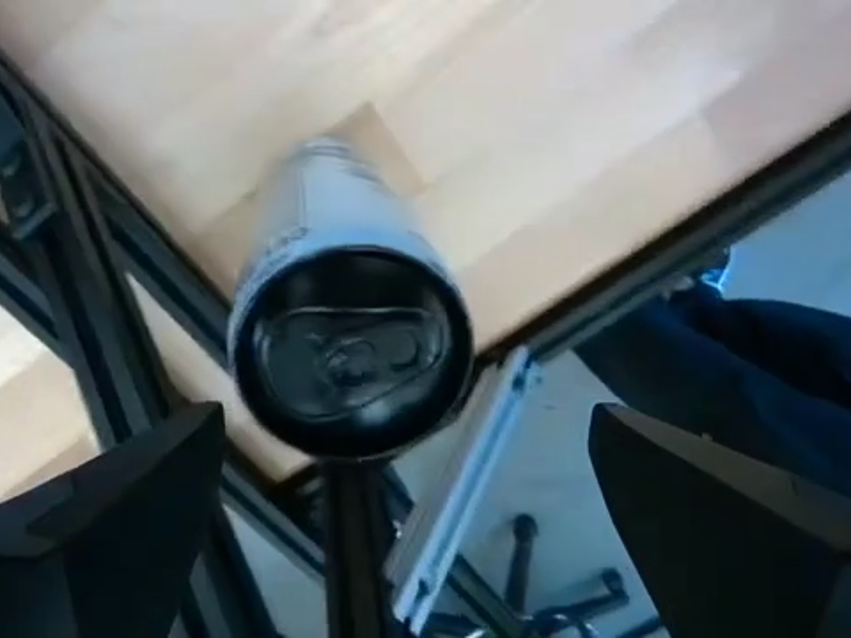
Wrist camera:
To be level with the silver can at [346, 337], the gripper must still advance 2.6 cm.
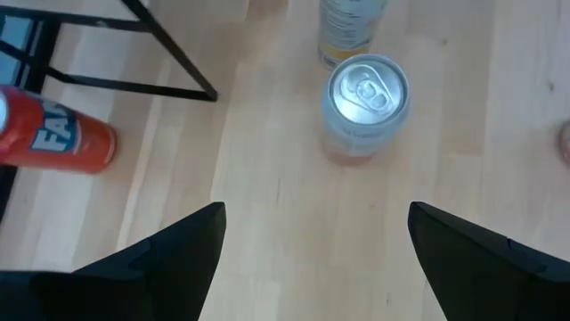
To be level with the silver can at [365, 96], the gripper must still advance 10.5 cm.
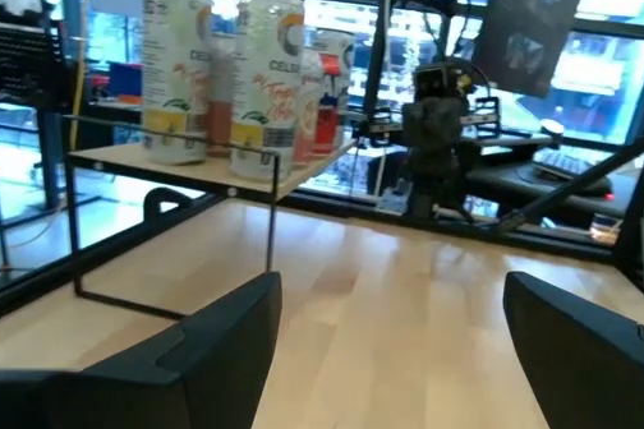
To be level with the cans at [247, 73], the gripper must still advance 25.9 cm.
